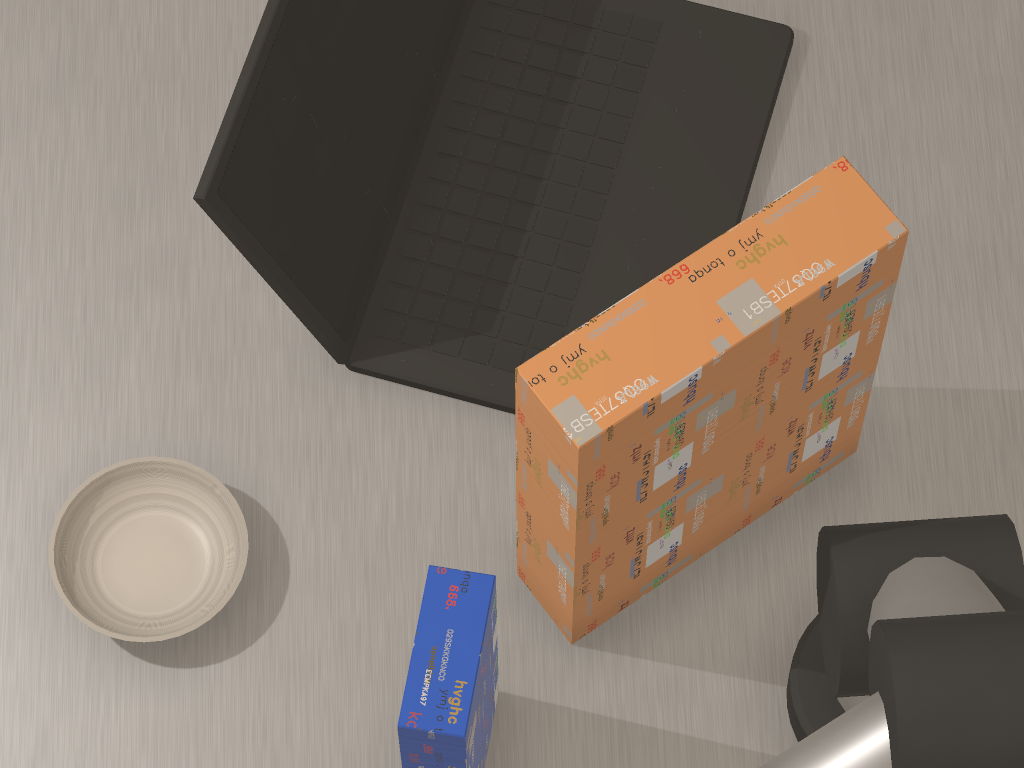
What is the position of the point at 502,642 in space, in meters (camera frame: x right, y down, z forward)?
(-0.006, 0.151, 1.813)

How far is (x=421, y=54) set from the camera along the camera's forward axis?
6.327 ft

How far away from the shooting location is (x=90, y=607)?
5.932 ft

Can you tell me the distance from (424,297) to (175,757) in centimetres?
32.2

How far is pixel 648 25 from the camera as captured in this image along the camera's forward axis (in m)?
1.98

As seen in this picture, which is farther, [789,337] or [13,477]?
[13,477]

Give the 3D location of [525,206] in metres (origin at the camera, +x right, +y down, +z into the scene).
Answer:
(0.008, -0.110, 1.920)

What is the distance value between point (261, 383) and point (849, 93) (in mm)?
419

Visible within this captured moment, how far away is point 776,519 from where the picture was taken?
1845 millimetres

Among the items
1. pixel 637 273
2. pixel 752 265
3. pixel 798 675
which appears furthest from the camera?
pixel 637 273

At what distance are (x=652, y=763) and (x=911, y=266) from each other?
1.186ft

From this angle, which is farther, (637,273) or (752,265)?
(637,273)

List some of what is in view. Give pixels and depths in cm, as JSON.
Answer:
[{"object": "bowl", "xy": [148, 549], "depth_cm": 183.4}]

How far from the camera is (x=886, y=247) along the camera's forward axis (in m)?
1.60

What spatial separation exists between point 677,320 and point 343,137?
13.73 inches

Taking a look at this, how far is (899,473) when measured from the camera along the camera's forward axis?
1.86 metres

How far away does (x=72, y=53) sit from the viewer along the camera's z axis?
6.506 feet

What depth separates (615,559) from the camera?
1.73 metres
